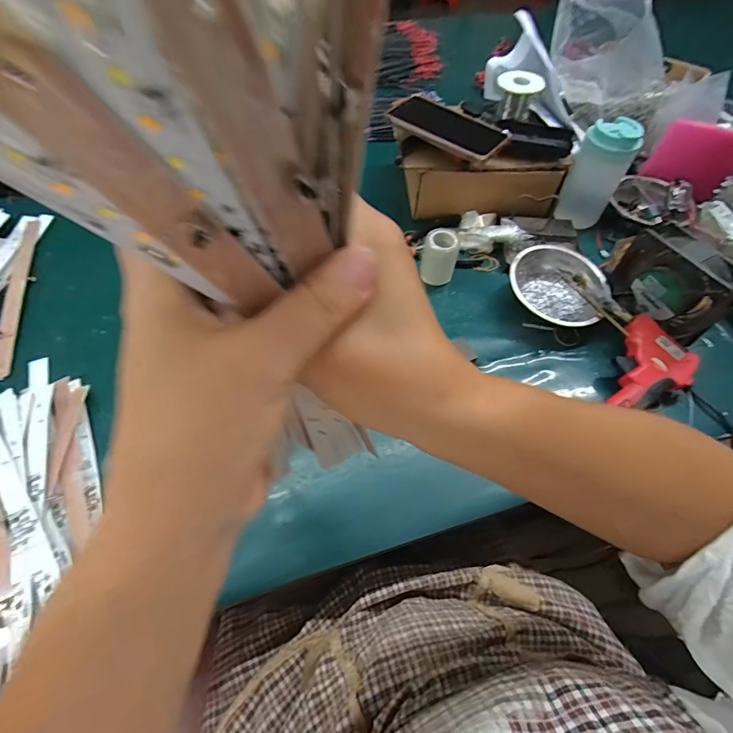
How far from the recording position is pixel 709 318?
478 mm

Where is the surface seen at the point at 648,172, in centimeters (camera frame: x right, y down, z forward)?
(48.0, -33.0, 70.0)

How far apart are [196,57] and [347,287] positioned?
0.077 m

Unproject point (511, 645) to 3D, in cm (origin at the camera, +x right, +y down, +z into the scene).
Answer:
(12.3, 23.7, 35.0)

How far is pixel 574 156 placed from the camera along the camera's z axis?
59.7 centimetres

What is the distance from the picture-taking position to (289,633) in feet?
1.370

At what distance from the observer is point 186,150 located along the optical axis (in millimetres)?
95

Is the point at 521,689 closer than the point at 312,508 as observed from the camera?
Yes

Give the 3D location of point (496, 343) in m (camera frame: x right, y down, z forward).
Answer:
(0.169, -0.029, 0.533)

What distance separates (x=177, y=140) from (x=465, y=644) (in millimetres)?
391

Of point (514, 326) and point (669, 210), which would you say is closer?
point (514, 326)

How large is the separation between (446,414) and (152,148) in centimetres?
12.2

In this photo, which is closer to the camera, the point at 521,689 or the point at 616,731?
the point at 616,731

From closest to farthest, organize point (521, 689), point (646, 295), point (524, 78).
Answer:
point (521, 689) → point (646, 295) → point (524, 78)

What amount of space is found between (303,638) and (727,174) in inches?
32.87

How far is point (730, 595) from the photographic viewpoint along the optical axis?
8.38 inches

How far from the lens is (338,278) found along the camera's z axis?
14.2 cm

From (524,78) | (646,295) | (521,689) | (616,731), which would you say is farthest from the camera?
(524,78)

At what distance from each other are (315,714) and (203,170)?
1.338 ft

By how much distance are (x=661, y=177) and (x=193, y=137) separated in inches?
32.91

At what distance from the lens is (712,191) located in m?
0.629

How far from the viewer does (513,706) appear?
0.218 m

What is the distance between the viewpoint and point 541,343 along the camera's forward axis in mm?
527
